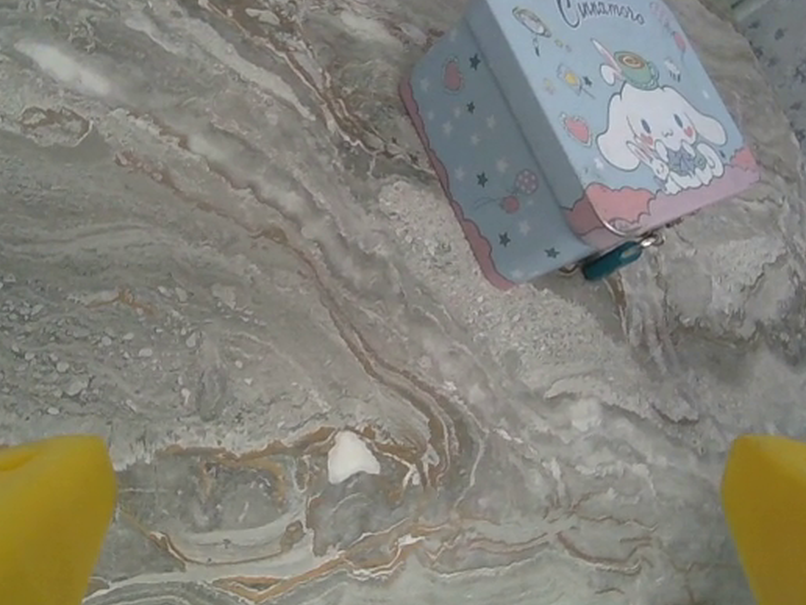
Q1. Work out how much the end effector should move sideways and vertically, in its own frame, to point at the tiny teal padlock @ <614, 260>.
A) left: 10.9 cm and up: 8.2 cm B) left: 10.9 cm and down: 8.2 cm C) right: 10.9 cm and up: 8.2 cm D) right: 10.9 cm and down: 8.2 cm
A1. D

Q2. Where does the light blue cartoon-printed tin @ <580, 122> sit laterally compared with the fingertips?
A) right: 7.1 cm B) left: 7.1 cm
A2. A

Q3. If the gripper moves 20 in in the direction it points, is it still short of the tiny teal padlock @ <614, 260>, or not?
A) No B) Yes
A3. A

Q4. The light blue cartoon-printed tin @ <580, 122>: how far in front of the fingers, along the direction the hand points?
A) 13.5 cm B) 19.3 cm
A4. B

